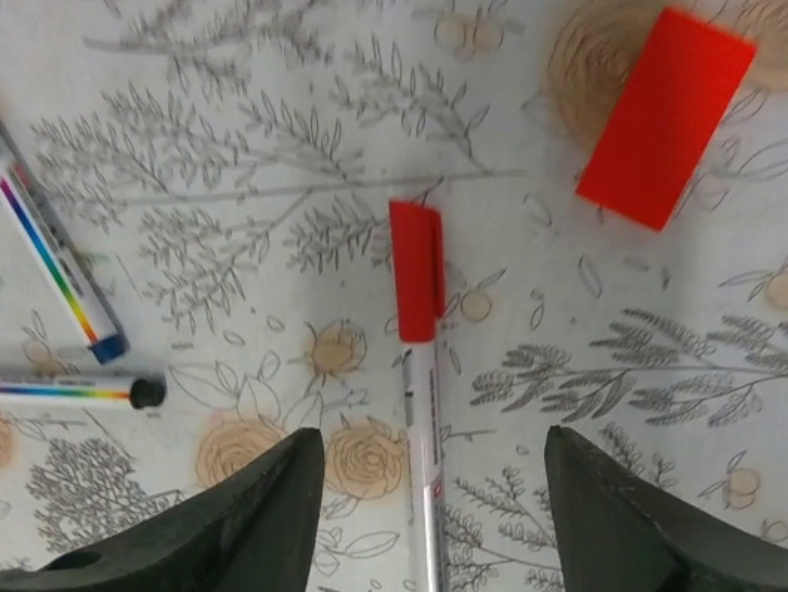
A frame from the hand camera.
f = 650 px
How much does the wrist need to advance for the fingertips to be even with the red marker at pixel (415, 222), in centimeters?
Still 6.5 centimeters.
